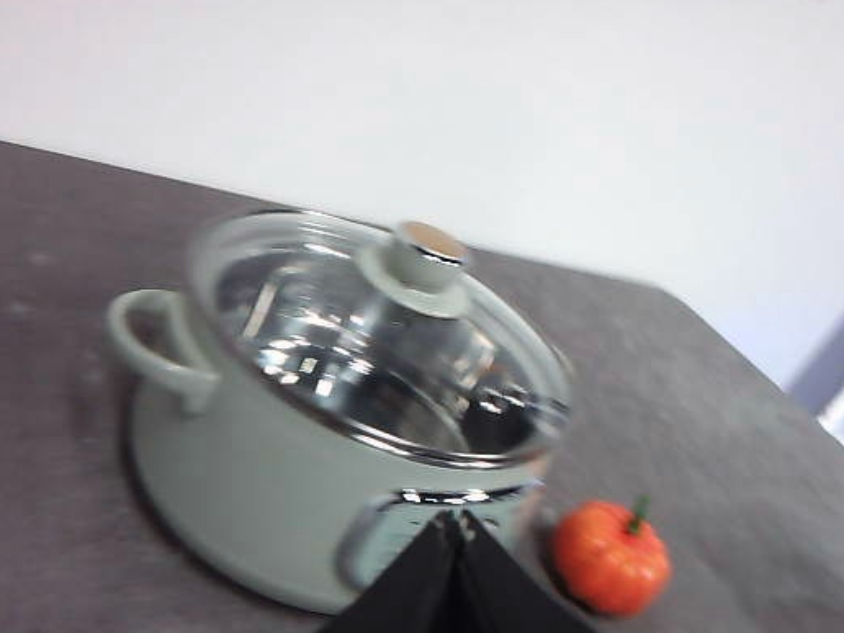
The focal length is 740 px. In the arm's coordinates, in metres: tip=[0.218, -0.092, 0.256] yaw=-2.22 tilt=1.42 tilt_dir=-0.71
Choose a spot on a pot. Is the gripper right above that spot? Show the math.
Pot: pixel (311, 435)
Spot straight below the gripper: below the image
Offset right in the image: about -0.019 m
Offset up in the image: about 0.186 m
Image right, in the arm's axes = (cos(yaw), sin(yaw)) = (cos(-2.22), sin(-2.22)) = (-0.605, -0.797)
Image up, in the arm's axes = (-sin(yaw), cos(yaw)) = (0.797, -0.605)
Move = offset right * image right + offset up * image up = -0.019 * (-0.605, -0.797) + 0.186 * (0.797, -0.605) = (0.160, -0.097) m
Goal = tip + move = (0.218, -0.092) + (0.160, -0.097) = (0.378, -0.189) m
Distance to move = sqrt(0.160^2 + (-0.097)^2) = 0.187 m
Lined up (within 0.02 m)? 0.187 >= 0.02, so no
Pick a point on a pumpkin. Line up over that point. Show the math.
Pumpkin: pixel (610, 553)
Spot straight below the gripper: below the image
Offset right in the image: about 0.207 m
Offset up in the image: about 0.288 m
Image right, in the arm's axes = (cos(yaw), sin(yaw)) = (cos(-2.22), sin(-2.22)) = (-0.605, -0.797)
Image up, in the arm's axes = (-sin(yaw), cos(yaw)) = (0.797, -0.605)
Move = offset right * image right + offset up * image up = 0.207 * (-0.605, -0.797) + 0.288 * (0.797, -0.605) = (0.104, -0.339) m
Goal = tip + move = (0.218, -0.092) + (0.104, -0.339) = (0.322, -0.431) m
Distance to move = sqrt(0.104^2 + (-0.339)^2) = 0.355 m
Lined up already (within 0.02 m)? 0.355 >= 0.02, so no
